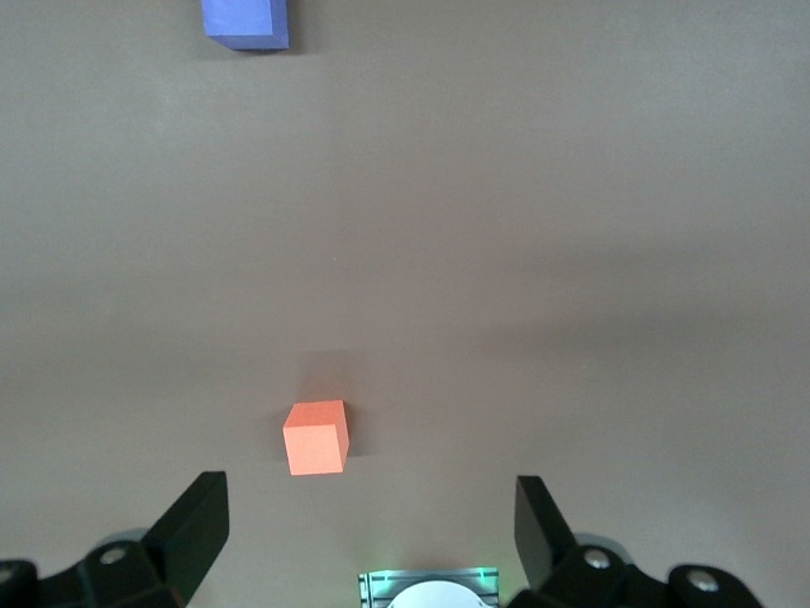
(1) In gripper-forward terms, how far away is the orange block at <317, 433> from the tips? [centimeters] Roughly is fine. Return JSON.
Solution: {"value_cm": 37}
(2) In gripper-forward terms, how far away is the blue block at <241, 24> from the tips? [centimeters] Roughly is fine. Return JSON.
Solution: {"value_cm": 29}
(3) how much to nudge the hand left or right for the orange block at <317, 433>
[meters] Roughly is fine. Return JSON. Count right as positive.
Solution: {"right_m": -0.09}
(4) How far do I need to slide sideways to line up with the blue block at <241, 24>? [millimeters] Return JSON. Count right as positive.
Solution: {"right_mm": -132}
